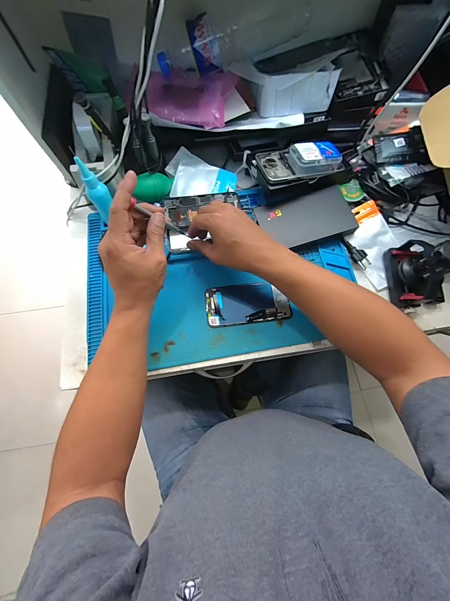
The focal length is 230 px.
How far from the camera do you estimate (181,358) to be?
386mm

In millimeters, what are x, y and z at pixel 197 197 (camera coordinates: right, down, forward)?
(-55, -204, 462)

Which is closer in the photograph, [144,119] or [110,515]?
[110,515]

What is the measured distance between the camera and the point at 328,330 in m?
0.33

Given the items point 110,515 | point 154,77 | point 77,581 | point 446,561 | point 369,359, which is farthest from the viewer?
point 154,77

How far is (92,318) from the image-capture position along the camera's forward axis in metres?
0.40

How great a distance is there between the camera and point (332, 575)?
0.17 metres

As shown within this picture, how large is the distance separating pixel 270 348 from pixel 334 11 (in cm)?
67.6

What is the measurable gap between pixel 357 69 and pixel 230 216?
1.397ft

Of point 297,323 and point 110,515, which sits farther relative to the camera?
point 297,323

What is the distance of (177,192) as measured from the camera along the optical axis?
0.47 m

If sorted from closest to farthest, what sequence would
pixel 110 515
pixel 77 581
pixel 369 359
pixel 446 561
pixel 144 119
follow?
pixel 446 561 → pixel 77 581 → pixel 110 515 → pixel 369 359 → pixel 144 119

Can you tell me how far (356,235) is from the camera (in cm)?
45.3

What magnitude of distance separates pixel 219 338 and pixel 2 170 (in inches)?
83.71

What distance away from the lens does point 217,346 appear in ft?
1.29

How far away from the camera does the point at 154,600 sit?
0.589 feet

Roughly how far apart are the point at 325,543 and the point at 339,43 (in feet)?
2.58

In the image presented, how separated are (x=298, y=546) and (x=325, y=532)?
2.7cm

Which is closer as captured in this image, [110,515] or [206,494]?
[110,515]

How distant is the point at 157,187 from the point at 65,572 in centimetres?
51.1

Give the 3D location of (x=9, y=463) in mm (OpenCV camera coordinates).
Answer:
(-1008, 762, 1096)

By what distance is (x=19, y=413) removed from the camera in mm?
1161

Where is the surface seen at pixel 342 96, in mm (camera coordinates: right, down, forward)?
(217, -377, 433)
